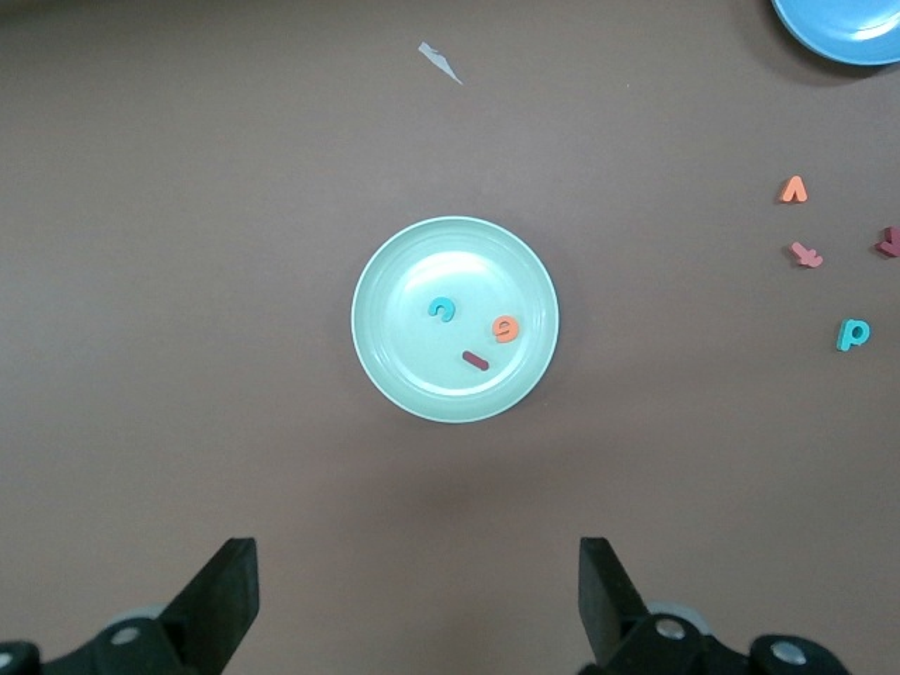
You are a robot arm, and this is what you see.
**Is the green plate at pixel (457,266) leftward or rightward of the gripper?**
Looks like right.

**what depth is the green plate at**
Somewhere near 534 mm.

